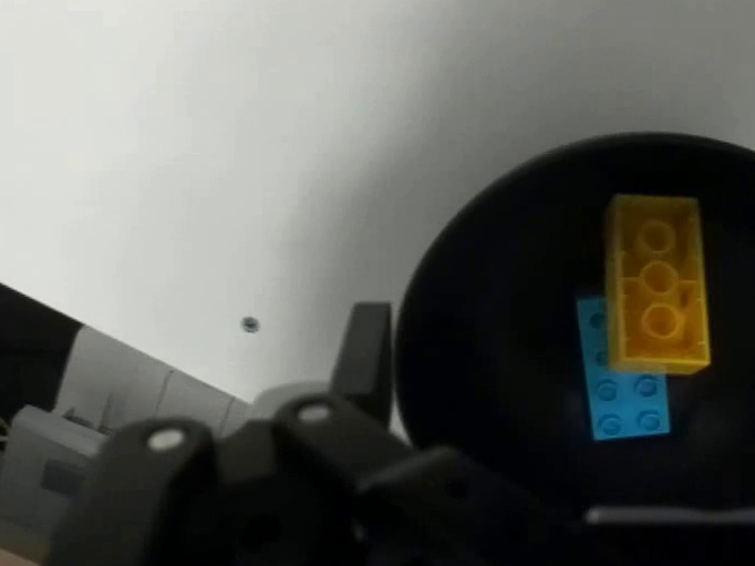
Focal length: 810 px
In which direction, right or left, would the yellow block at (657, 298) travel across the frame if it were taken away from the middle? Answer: Right
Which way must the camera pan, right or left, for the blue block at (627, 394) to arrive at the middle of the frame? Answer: Right
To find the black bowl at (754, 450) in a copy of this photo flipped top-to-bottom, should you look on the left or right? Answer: Right
